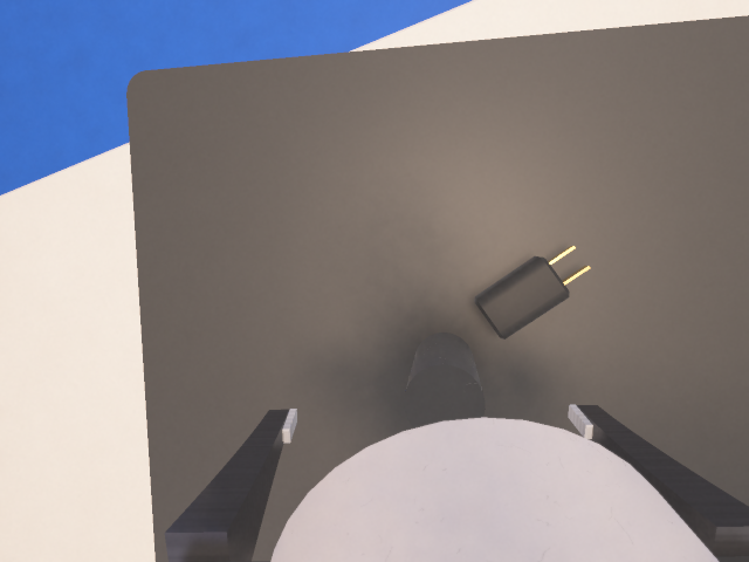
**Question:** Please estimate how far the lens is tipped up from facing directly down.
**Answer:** 9 degrees

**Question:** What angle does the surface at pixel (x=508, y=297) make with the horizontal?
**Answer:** 2 degrees

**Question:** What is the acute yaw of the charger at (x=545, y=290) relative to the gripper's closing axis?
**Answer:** 35 degrees

